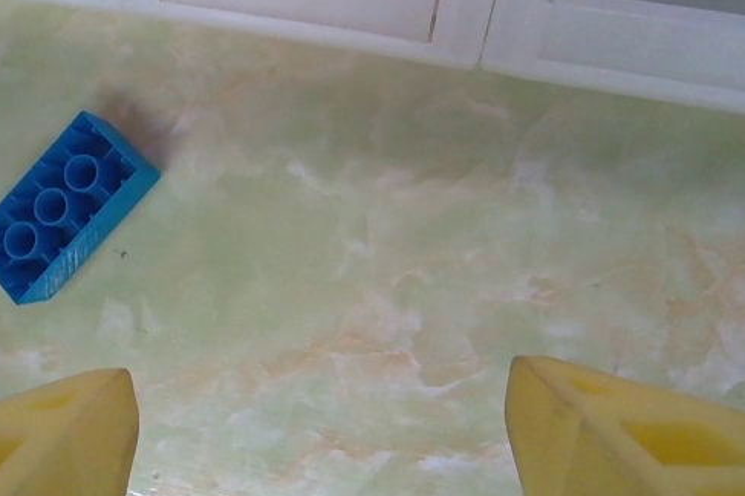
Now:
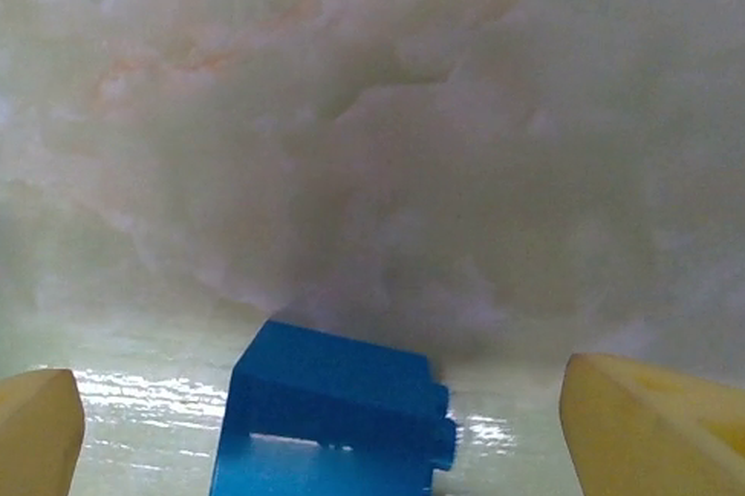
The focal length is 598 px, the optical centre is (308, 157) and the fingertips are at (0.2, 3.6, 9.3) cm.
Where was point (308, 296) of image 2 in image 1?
out of view
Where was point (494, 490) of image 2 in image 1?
out of view
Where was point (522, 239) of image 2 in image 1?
out of view
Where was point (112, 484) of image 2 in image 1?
out of view
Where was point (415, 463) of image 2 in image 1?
out of view
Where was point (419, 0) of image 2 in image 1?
[369, 480]
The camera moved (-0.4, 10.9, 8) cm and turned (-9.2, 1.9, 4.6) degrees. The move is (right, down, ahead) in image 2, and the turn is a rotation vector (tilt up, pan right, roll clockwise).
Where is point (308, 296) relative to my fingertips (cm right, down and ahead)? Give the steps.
In image 1: out of view, so can't triangulate
Estimated depth ≈ 13.9 cm
Right of the camera = (x - centre x) · depth / focal length = (308 - 308) · 13.9 / 598 = 0.0 cm
Down from the camera = (y - centre y) · depth / focal length = (296 - 157) · 13.9 / 598 = 3.2 cm
Offset = (right, down, depth) - fingertips = (0.0, 3.2, 13.9) - (0.2, 3.6, 9.3) = (-0.2, -0.4, 4.6) cm
Is that point where the fingertips would close? no
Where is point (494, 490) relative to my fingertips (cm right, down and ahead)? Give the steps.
In image 1: out of view, so can't triangulate
Estimated depth ≈ 13.4 cm
Right of the camera = (x - centre x) · depth / focal length = (494 - 308) · 13.4 / 598 = 4.2 cm
Down from the camera = (y - centre y) · depth / focal length = (490 - 157) · 13.4 / 598 = 7.5 cm
Offset = (right, down, depth) - fingertips = (4.2, 7.5, 13.4) - (0.2, 3.6, 9.3) = (4.0, 3.9, 4.1) cm
Is that point where the fingertips would close? no
